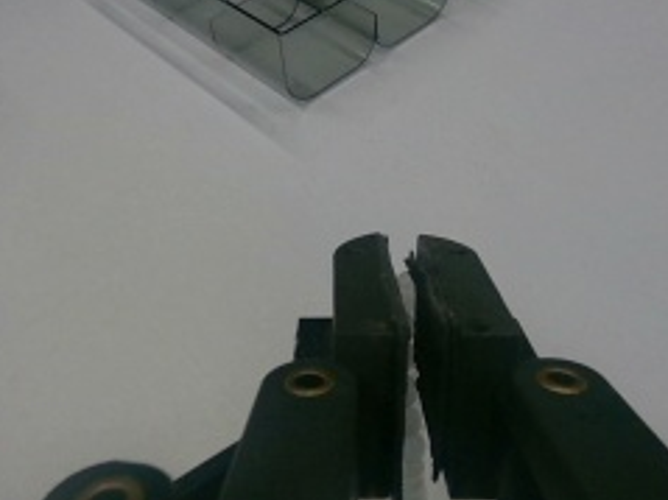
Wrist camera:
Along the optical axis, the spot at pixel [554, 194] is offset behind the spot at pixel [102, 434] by 5.0 cm.
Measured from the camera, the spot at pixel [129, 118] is 31.0 cm away.
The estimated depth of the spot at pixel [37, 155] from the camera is 29.8 cm.
